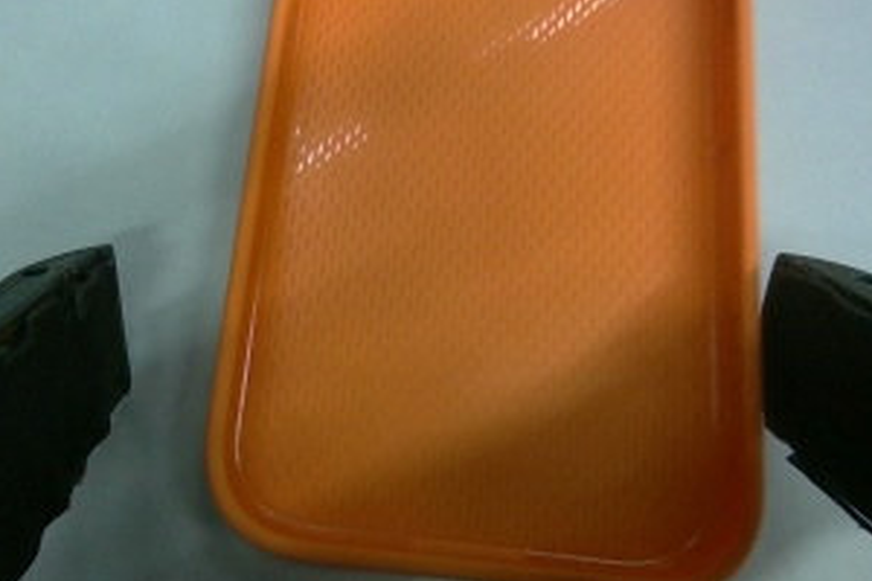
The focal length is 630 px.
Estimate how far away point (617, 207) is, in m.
0.101
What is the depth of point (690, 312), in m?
0.097
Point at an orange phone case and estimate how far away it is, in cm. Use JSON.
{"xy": [489, 262], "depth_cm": 9.9}
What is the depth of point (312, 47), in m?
0.108
